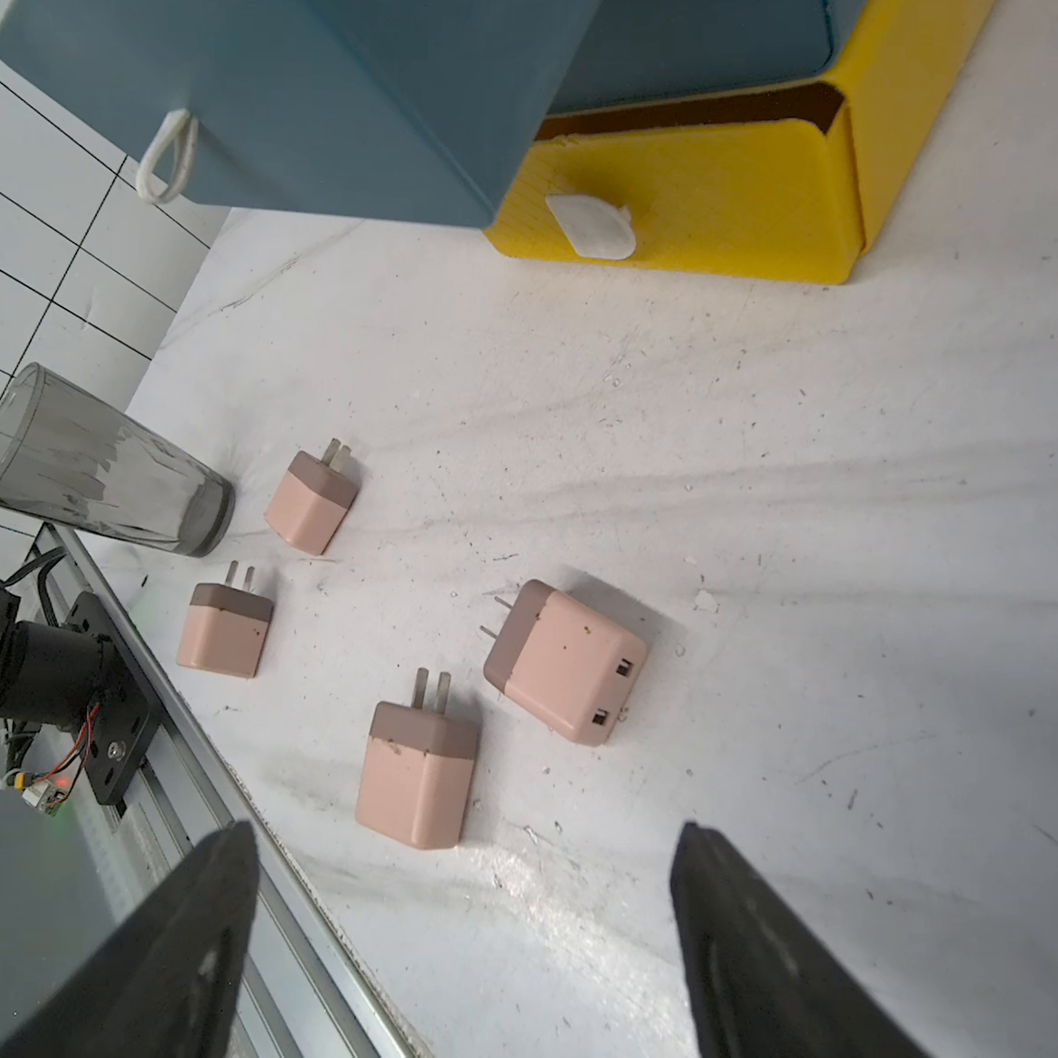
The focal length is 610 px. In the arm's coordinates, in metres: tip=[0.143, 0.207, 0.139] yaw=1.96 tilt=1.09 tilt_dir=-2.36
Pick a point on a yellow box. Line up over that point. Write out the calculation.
Yellow box: pixel (753, 182)
Where the gripper would land: (711, 868)
Offset right in the picture ≈ 0.064 m
Offset up in the picture ≈ 0.182 m
Picture right, in the arm's axes = (cos(yaw), sin(yaw)) = (cos(1.96), sin(1.96)) = (-0.379, 0.925)
Picture up, in the arm's axes = (-sin(yaw), cos(yaw)) = (-0.925, -0.379)
Move = offset right × picture right + offset up × picture up = 0.064 × (-0.379, 0.925) + 0.182 × (-0.925, -0.379) = (-0.193, -0.010) m
Target = tip + move = (0.143, 0.207) + (-0.193, -0.010) = (-0.050, 0.197) m
Length of the move = √((-0.193)² + (-0.010)²) = 0.193 m
Lined up before moving (within 0.02 m)? 0.193 ≥ 0.02, so no
